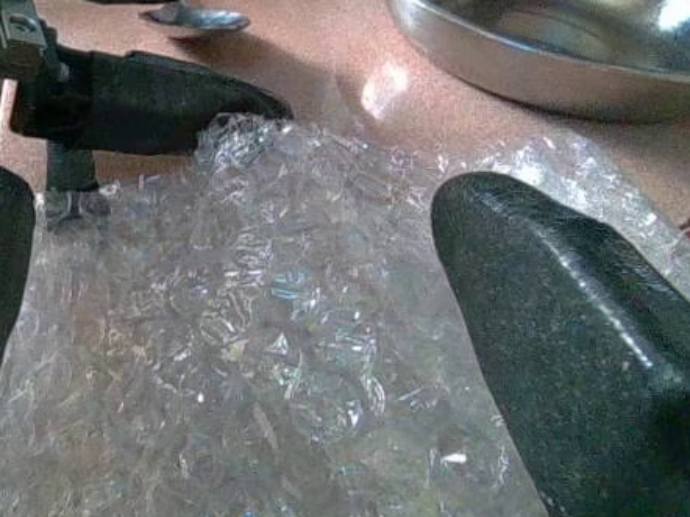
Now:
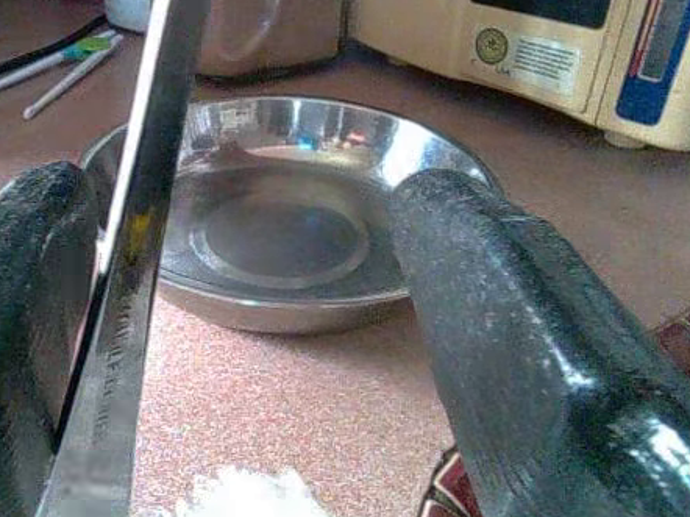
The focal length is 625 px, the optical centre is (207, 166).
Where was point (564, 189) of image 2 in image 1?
out of view
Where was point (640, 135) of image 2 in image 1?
out of view
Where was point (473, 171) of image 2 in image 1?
out of view
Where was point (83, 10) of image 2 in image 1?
out of view
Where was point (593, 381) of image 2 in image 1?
on the gripper
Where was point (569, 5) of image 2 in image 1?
out of view
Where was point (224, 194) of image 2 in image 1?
[482, 5]
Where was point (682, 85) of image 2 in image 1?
out of view
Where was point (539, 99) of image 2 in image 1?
out of view
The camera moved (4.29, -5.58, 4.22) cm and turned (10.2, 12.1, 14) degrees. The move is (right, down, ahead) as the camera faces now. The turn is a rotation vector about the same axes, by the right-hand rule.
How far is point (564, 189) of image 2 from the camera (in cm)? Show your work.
Same point in image 1: out of view, so can't triangulate
Depth by eye: about 28.0 cm
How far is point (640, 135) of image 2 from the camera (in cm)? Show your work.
Same point in image 1: out of view, so can't triangulate
Depth by eye: about 27.2 cm
